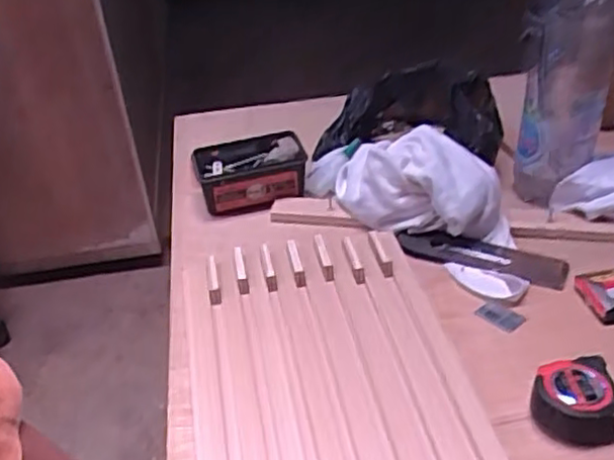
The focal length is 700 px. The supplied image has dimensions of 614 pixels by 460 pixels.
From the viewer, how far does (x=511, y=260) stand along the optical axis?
79.9 centimetres

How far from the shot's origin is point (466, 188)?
799mm

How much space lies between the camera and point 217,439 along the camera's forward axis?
60.4 centimetres

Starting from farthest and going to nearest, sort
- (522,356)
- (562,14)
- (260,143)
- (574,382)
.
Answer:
(260,143) → (562,14) → (522,356) → (574,382)

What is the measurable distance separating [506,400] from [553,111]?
40.4 cm

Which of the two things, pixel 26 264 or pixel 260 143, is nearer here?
pixel 260 143

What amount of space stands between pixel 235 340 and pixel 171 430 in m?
0.124

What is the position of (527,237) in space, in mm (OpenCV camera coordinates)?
(252, 10, 837)

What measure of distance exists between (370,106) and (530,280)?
15.43 inches

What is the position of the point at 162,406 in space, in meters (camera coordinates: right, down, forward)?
(-0.370, 0.452, 1.729)

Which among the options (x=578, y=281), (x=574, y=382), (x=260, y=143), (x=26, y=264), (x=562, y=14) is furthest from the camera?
(x=26, y=264)

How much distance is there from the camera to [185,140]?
1.313 meters

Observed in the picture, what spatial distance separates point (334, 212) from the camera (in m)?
0.893

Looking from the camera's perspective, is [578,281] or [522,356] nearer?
[522,356]

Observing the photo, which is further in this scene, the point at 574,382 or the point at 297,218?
the point at 297,218

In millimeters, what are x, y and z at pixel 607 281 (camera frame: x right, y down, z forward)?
(292, 52, 716)

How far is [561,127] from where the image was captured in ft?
2.787

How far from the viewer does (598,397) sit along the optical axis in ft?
1.964

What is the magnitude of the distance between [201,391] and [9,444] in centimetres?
39.1

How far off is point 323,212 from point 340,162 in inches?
3.37

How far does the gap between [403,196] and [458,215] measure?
0.067 meters

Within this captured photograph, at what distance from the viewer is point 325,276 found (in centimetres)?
76.5

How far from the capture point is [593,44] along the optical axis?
3.065ft
